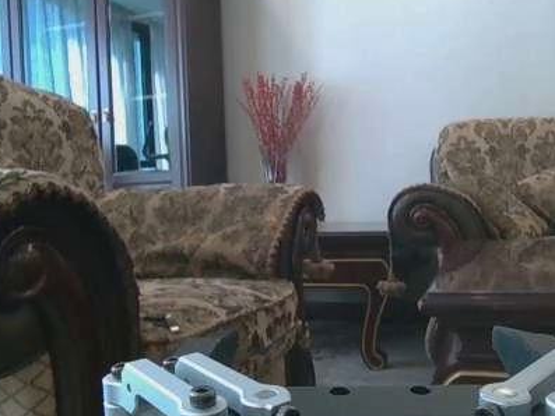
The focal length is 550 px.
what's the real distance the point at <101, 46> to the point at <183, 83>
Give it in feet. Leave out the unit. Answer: 1.5
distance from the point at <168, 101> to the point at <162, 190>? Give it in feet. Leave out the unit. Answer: 3.9
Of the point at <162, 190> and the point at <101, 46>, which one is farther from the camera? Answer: point at <101, 46>
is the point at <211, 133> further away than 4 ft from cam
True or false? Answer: true
